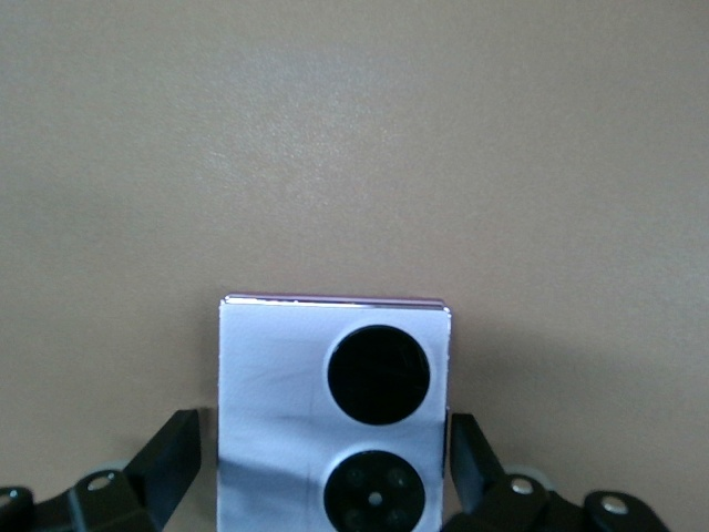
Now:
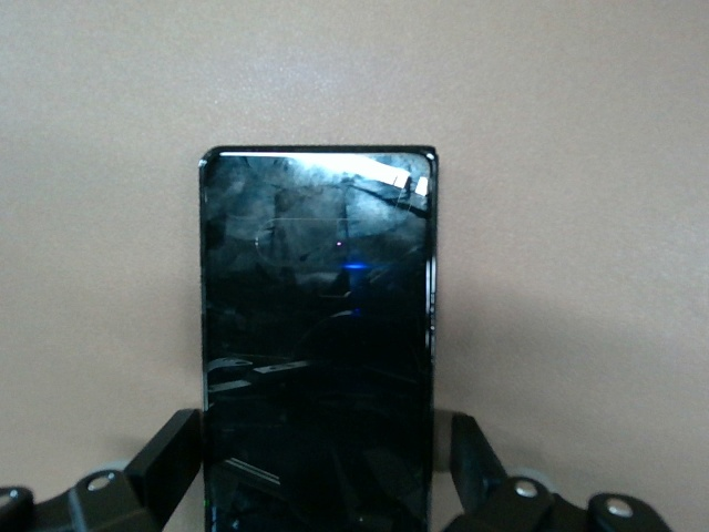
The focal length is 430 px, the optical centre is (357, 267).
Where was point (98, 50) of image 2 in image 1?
[186, 114]
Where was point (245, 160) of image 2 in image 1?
moved
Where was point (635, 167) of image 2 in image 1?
[673, 203]
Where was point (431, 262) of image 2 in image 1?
moved
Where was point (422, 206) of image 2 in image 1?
moved
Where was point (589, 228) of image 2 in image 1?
[635, 259]
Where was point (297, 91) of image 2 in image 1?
[366, 145]
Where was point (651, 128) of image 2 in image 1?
[686, 168]
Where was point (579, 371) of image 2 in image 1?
[634, 391]
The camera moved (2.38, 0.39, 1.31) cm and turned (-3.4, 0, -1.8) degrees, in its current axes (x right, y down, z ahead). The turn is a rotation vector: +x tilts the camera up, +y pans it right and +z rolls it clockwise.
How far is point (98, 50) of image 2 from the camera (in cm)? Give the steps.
Match in image 1: (186, 114)
Lens distortion: small
With the camera's turn undone = (186, 114) rotated by (3.4, 0, 1.8) degrees = (187, 79)
Disparity in x = 187 - 98 = 89 px
Pixels from centre = 187 - 357 = -170 px
Depth = (focal length * move right - pixels from centre * move ahead) / disparity = (430 * 2.38 - (-170) * 1.31) / 89 = (1023.4 - (-222.7)) / 89 = 1246.1 / 89 = 14.0 cm
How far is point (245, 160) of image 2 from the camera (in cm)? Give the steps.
Match in image 1: it moved, so can't triangulate
Depth ≈ 12.7 cm
